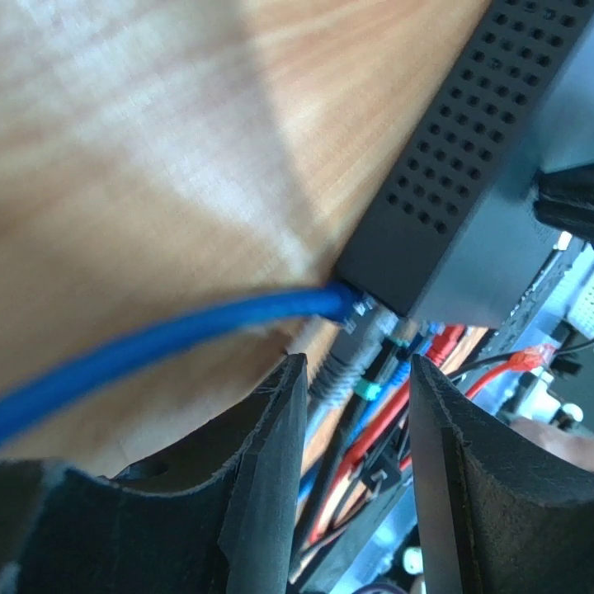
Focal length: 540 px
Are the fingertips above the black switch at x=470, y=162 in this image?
no
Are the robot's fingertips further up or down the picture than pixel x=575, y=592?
up
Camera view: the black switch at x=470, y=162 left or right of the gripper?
right
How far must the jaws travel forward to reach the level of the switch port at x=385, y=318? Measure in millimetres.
9mm
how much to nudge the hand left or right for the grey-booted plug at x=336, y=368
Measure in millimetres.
left by 6mm
